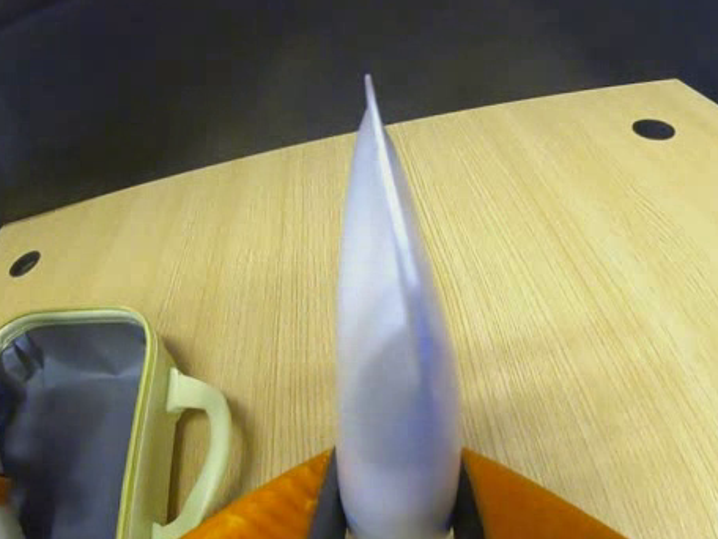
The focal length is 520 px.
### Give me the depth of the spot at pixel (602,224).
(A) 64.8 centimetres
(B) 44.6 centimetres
(B)

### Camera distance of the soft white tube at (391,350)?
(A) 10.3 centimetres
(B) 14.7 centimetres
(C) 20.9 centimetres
(A)

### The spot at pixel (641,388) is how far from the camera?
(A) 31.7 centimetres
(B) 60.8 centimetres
(A)

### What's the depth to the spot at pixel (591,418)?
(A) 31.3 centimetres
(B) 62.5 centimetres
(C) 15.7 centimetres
(A)

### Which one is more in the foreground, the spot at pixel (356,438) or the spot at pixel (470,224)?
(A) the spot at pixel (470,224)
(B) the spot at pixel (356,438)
(B)

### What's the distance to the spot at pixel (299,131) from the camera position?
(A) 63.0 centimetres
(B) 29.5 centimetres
(A)

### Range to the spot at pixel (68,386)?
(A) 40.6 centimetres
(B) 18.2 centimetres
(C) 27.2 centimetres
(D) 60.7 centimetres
(A)

